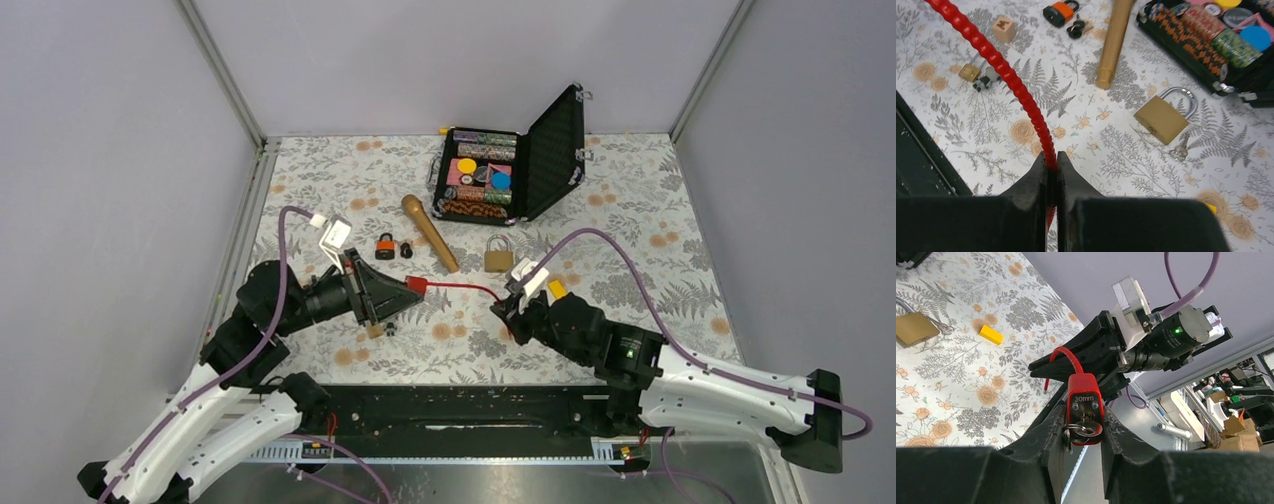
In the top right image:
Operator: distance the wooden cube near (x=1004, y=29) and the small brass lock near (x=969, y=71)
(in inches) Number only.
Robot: 3.8
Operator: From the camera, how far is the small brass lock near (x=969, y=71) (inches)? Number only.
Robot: 15.3
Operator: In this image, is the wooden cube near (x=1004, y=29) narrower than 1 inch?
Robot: No.
